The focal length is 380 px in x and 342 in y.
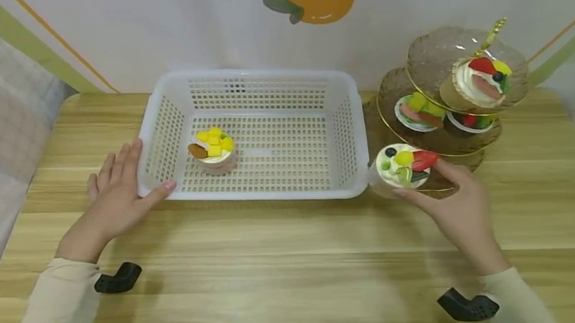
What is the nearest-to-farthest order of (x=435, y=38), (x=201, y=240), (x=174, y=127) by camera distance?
(x=435, y=38) < (x=201, y=240) < (x=174, y=127)

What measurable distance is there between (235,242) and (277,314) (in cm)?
12.8

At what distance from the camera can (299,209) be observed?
632 mm

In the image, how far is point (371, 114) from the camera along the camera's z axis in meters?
0.706

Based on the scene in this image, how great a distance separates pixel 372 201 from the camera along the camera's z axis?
0.636 metres

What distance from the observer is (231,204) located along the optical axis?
63.4 centimetres

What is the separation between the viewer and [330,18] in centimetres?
53.1

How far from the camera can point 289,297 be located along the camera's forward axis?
1.869 feet

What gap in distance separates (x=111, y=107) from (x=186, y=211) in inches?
11.55

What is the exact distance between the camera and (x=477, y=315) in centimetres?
43.3

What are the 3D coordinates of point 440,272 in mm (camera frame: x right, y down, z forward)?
(238, 192, 603)

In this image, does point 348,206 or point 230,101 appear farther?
point 230,101

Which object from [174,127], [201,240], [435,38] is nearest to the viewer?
[435,38]

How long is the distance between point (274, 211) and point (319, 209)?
7.4cm

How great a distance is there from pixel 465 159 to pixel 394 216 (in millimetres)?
165

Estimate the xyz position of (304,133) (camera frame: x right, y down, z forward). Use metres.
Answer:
(0.033, -0.058, 0.703)

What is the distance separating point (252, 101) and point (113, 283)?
39.6cm

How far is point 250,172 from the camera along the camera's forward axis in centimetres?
66.6

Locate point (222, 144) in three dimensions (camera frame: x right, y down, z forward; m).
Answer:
(-0.105, -0.031, 0.610)

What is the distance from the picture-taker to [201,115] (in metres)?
0.718

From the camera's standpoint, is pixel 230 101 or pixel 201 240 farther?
pixel 230 101

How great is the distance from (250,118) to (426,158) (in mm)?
352

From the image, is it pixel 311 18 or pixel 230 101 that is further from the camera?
pixel 230 101
